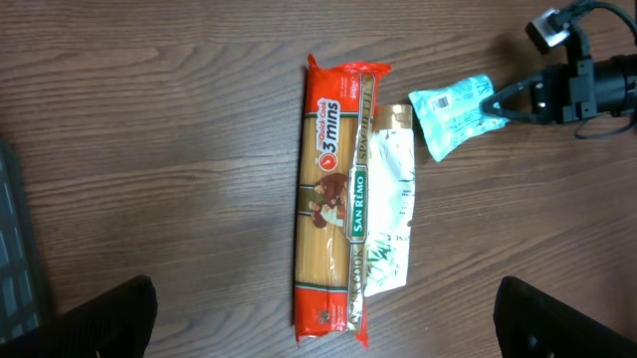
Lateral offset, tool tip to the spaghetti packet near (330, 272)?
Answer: It's 0.012 m right.
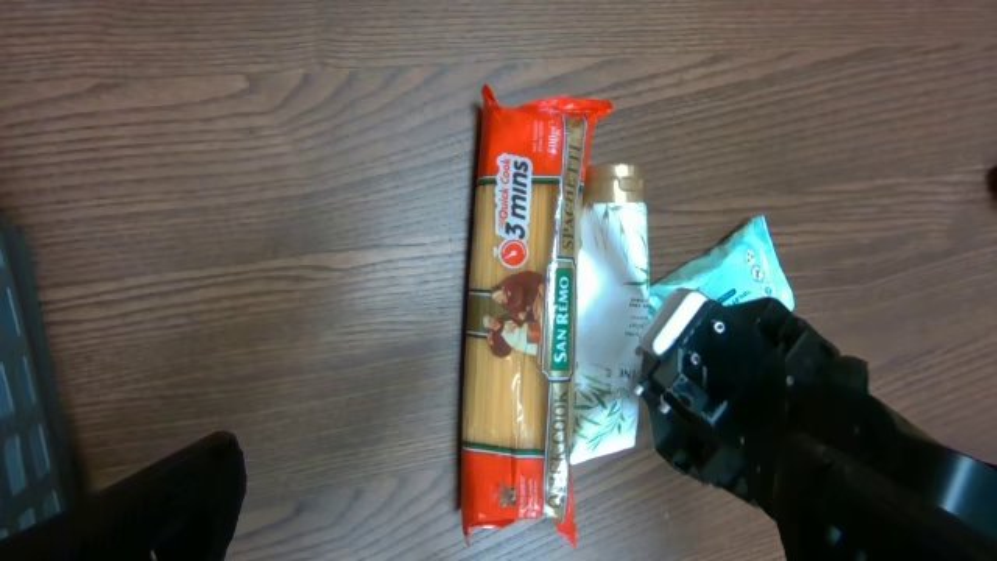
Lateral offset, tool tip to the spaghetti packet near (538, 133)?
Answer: It's 0.025 m right.
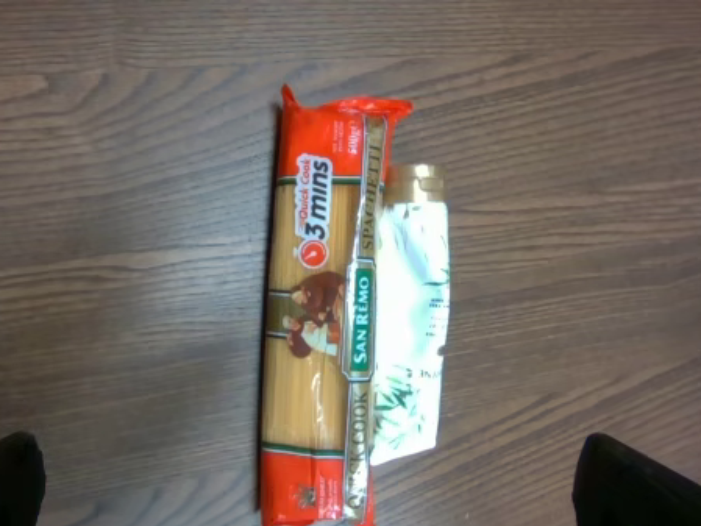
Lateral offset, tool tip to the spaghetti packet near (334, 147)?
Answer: It's 0.023 m right.
